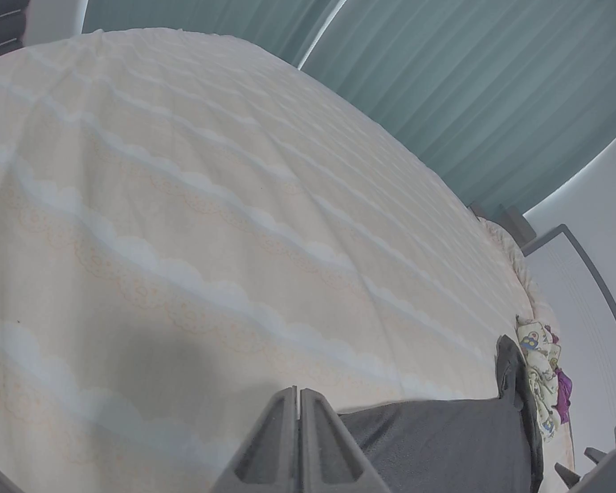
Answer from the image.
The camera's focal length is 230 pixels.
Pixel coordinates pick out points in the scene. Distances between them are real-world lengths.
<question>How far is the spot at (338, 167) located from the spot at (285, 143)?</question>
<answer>Around 9.2 cm.</answer>
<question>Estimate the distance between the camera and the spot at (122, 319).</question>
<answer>Around 8.8 cm.</answer>
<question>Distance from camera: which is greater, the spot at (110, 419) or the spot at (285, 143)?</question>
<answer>The spot at (285, 143).</answer>
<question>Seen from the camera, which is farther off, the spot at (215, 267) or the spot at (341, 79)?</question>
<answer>The spot at (341, 79).</answer>
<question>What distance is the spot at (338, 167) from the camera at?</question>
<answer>Around 34.5 cm.</answer>
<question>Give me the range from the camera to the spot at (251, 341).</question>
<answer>Around 12.0 cm.</answer>
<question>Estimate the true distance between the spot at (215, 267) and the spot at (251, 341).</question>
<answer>Around 5.0 cm.</answer>
